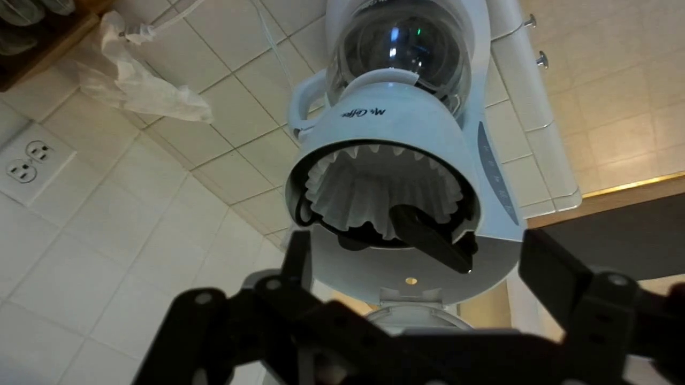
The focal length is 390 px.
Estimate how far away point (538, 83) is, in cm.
51.6
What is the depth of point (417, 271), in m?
0.394
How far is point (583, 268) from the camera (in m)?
0.127
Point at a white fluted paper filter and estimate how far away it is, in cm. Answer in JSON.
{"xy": [370, 178], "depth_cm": 36.3}
